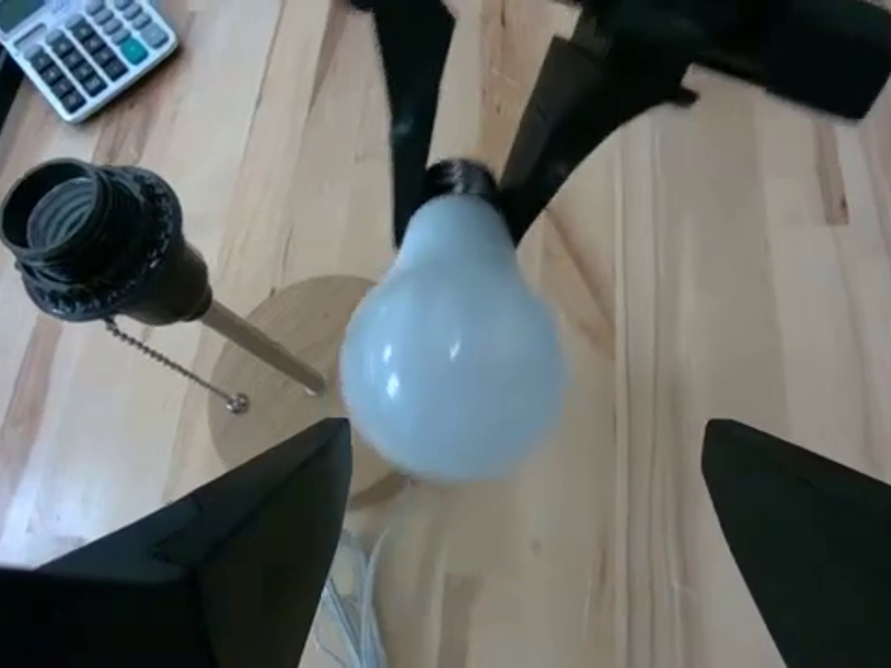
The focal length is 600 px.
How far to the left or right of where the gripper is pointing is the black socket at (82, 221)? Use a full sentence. To be in line with the black socket at (82, 221), the fingertips should slide 122 mm left.
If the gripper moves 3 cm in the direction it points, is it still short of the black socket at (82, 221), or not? Yes.
